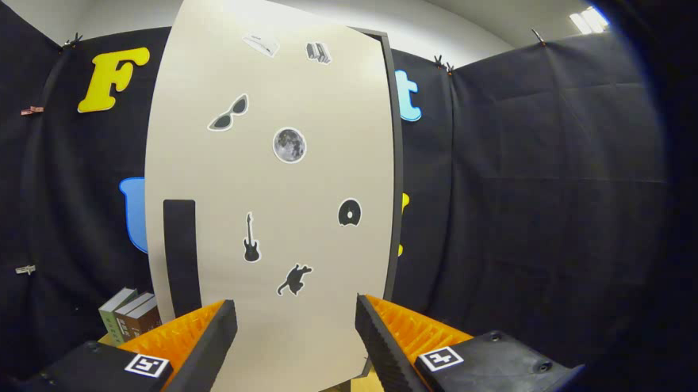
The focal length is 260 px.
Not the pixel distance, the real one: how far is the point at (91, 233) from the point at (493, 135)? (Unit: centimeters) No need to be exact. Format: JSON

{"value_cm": 154}

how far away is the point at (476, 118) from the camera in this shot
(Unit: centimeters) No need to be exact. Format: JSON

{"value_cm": 106}

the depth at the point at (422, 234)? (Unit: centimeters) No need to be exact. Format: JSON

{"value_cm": 106}

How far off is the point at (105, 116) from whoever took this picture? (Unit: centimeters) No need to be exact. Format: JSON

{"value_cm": 49}

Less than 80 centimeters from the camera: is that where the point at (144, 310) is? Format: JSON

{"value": true}

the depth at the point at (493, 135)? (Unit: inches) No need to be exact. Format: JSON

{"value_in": 39}

